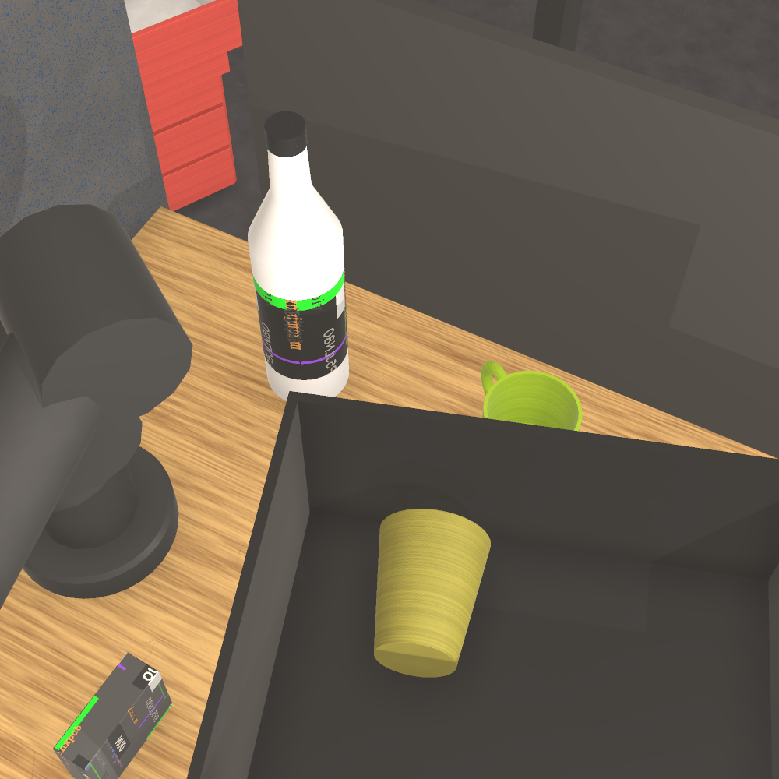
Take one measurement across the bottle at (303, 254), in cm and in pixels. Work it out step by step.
Physical span ≈ 7.3 cm
Endpoints: (250, 258), (343, 252)
Apparent span = √((343 - 250)² + (258 - 252)²) = 93 px
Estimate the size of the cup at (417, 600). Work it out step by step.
Physical span ≈ 12.6 cm
Endpoints: (397, 672), (442, 511)
Apparent span = √((442 - 397)² + (672 - 511)²) = 167 px
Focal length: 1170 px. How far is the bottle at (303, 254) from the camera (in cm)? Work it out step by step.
Depth = focal length · physical span / apparent span = 1170 · 7.3 / 93 = 91.8 cm
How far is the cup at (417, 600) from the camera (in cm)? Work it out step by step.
Depth = focal length · physical span / apparent span = 1170 · 12.6 / 167 = 88.3 cm
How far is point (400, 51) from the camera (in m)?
1.169
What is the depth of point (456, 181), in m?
1.270
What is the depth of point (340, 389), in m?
1.073
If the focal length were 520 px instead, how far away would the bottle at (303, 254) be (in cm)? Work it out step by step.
Depth = focal length · physical span / apparent span = 520 · 7.3 / 93 = 40.8 cm
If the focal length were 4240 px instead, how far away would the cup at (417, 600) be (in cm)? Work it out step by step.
Depth = focal length · physical span / apparent span = 4240 · 12.6 / 167 = 319.9 cm
